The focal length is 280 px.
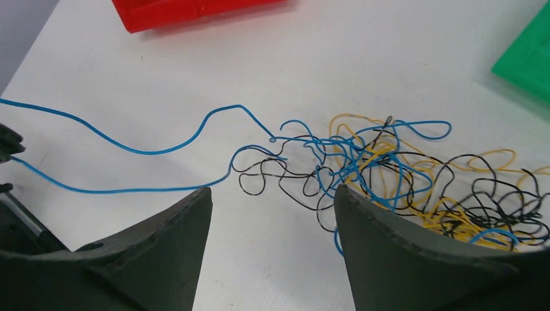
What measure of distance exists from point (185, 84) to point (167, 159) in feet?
0.330

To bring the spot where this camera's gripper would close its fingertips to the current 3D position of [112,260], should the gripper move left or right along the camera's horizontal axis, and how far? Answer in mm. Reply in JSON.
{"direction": "left", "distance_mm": 33}

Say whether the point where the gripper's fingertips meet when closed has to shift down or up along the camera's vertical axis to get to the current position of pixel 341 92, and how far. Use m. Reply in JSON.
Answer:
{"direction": "up", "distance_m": 0.085}

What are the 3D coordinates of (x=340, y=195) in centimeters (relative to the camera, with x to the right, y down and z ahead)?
(3.2, 1.8, 13.7)

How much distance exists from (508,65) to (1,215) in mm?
633

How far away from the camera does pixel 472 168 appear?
23.0cm

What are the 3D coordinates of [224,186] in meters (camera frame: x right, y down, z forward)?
(-0.056, 0.031, 0.303)

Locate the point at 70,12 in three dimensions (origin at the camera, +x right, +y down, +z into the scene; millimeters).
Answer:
(-379, -269, 511)

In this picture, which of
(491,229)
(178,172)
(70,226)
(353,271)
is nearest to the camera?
(353,271)

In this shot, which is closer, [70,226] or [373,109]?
[373,109]

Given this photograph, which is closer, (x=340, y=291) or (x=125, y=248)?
(x=125, y=248)

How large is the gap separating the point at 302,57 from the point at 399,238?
27.2 cm

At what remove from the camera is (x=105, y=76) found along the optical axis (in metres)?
0.425

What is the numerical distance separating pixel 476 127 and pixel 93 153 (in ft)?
1.485

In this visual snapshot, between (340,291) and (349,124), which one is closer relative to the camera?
(340,291)

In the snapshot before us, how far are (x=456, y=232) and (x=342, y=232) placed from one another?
5.70 inches

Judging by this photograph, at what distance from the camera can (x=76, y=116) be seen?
1.388 ft

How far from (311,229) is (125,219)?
0.753ft

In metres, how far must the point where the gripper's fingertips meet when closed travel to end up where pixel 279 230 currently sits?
0.132

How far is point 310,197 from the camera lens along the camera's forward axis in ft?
0.882

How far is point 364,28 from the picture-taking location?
0.976ft

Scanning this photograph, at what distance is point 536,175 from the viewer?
214 millimetres

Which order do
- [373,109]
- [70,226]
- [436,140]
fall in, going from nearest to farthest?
[436,140]
[373,109]
[70,226]

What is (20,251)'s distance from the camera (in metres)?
0.376

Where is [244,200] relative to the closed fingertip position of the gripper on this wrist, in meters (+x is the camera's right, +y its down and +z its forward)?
(-0.031, 0.026, 0.142)

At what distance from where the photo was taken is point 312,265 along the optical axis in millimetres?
252

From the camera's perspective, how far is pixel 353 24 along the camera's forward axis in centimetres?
30.3
